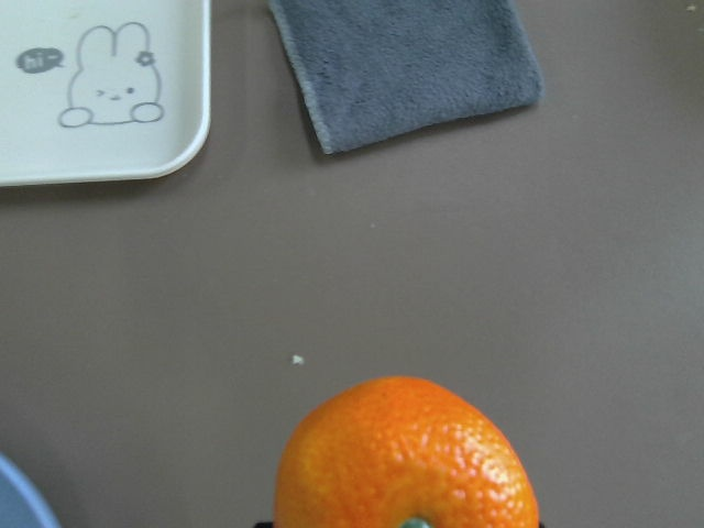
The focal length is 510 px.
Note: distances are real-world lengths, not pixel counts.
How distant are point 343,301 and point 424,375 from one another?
0.180ft

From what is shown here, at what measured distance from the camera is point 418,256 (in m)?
0.266

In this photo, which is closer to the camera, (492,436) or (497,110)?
(492,436)

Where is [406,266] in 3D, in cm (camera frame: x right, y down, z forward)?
(2.8, 0.2, 26.5)

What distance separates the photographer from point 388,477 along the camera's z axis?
0.118 meters

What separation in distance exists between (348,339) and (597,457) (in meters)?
0.132

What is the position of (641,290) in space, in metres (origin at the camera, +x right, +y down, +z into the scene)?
(0.145, 0.014, 0.256)

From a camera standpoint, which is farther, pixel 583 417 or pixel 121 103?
pixel 121 103

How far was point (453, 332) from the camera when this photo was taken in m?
0.258

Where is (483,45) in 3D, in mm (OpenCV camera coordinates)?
(70, -117, 273)

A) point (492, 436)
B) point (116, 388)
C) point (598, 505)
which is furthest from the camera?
point (116, 388)

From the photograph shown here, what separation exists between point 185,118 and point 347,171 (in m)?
0.095

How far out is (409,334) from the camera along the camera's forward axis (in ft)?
0.849

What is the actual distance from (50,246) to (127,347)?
2.84 inches

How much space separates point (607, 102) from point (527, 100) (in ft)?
0.150

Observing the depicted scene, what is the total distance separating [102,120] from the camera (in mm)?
287

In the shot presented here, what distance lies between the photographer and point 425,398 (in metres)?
0.132

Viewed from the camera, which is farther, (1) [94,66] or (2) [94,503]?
(1) [94,66]

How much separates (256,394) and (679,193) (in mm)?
242

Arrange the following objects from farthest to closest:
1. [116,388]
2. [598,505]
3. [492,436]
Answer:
[116,388] > [598,505] > [492,436]

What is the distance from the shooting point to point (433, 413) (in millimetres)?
127

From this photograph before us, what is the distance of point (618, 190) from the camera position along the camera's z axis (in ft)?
0.873

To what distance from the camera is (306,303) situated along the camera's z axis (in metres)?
0.265
